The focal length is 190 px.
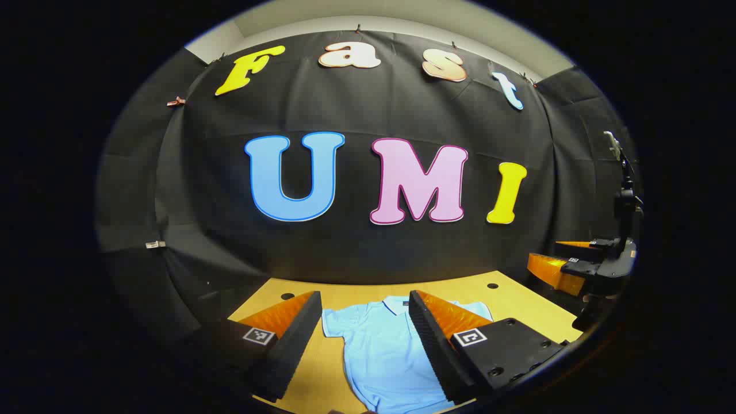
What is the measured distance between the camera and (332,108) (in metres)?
0.50

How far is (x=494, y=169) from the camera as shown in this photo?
2.000 feet

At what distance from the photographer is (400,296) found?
1.972 ft

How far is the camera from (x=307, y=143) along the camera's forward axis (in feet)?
1.66

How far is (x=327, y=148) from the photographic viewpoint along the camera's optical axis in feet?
1.70

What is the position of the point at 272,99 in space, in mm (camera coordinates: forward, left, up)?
(457, 339, 436)

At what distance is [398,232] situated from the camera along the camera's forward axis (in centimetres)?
61.5

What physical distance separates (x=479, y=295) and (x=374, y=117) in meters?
0.82

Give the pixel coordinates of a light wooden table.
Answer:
[517, 299]

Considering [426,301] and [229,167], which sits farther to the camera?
[229,167]

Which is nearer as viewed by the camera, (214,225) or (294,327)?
(294,327)

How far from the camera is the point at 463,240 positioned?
2.151ft

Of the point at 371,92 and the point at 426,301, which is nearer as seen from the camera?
the point at 426,301

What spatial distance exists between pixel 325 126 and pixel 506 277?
102.4cm

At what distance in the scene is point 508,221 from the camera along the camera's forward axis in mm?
654

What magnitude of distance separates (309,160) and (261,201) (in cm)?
21.0

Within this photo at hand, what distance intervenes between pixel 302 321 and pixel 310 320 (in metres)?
0.02

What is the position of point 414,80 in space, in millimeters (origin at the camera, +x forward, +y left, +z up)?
(537, -168, 579)
